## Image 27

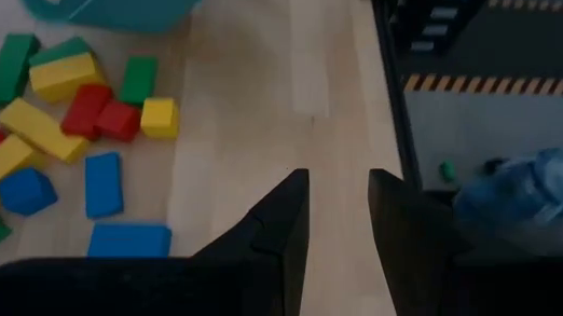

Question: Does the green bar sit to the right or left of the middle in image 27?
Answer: left

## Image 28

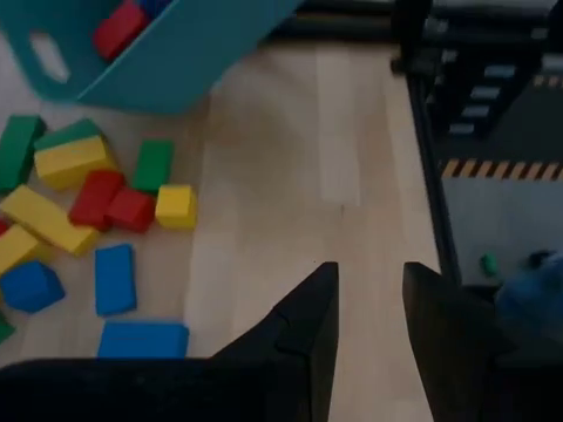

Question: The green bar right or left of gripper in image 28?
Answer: left

